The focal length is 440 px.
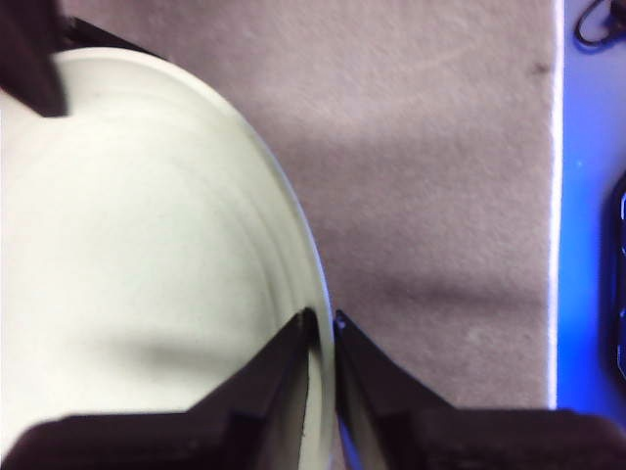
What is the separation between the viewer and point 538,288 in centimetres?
21.8

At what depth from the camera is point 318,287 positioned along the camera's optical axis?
12.7 centimetres

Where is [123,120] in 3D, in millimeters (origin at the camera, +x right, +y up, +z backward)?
(-74, 43, -168)

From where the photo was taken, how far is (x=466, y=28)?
0.240 meters

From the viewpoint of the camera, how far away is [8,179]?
18.4 cm

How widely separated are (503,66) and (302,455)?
207 mm

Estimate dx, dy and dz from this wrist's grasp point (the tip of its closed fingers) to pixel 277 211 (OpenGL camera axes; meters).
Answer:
(-0.014, 0.035, -0.013)

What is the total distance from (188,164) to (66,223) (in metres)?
0.061

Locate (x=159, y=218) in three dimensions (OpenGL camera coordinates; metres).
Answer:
(-0.062, 0.007, -0.172)

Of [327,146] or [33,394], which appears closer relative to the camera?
[33,394]

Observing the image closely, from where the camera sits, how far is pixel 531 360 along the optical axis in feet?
0.713

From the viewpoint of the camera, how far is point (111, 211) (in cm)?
17.7

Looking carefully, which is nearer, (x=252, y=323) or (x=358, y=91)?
(x=252, y=323)

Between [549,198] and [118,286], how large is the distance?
7.86 inches

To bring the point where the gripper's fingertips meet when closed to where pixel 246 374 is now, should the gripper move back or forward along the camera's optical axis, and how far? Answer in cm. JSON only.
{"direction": "back", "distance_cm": 4.0}

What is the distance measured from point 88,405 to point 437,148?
0.207 meters

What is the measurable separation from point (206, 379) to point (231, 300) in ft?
0.104

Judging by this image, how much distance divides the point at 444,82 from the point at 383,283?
0.116m

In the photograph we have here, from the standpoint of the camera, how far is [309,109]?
0.286 meters

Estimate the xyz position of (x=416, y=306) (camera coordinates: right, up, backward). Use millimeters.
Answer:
(53, -40, -247)

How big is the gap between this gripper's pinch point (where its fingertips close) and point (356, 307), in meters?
0.134

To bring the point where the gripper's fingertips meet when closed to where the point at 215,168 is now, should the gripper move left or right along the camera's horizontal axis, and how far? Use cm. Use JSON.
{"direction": "left", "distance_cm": 3.8}

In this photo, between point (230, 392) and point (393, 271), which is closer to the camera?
point (230, 392)

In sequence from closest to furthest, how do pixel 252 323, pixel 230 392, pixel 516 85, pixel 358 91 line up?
1. pixel 230 392
2. pixel 252 323
3. pixel 516 85
4. pixel 358 91

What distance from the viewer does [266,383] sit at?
8.9cm

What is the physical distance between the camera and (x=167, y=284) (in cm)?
17.2

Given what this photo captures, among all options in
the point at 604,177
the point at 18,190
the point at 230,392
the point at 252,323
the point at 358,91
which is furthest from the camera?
the point at 604,177
